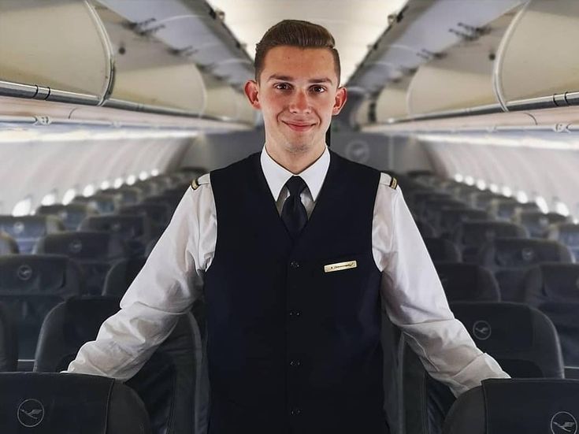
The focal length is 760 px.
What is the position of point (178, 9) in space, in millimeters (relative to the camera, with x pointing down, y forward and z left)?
(-1483, 5406, 792)

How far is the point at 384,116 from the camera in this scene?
47.8 ft

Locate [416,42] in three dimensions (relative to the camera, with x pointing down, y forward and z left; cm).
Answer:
(-167, 723, -121)

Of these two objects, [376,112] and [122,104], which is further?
[376,112]

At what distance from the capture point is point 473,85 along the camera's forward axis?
25.1 feet

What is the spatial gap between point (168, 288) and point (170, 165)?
20.5 m

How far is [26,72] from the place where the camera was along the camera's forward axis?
12.3 ft

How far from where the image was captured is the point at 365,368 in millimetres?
2252

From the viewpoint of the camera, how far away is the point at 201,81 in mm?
9227

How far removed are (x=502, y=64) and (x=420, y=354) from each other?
3056 mm

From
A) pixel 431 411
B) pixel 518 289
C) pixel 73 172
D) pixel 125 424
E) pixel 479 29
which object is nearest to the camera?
pixel 125 424

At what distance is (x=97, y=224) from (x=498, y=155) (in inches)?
425

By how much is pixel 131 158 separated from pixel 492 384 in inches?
648

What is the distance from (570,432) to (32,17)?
3332mm

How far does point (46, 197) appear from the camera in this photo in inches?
477

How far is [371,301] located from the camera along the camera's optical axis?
2.22m

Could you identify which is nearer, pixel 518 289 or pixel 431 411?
pixel 431 411

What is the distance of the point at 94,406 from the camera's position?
2027 mm

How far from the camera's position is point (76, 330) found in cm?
322

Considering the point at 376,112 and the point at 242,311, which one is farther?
the point at 376,112

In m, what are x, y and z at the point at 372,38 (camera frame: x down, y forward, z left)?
(-1.68, 7.15, -0.78)

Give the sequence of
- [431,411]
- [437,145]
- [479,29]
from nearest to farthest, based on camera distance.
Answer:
[431,411]
[479,29]
[437,145]

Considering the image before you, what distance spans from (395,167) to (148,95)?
1700 centimetres
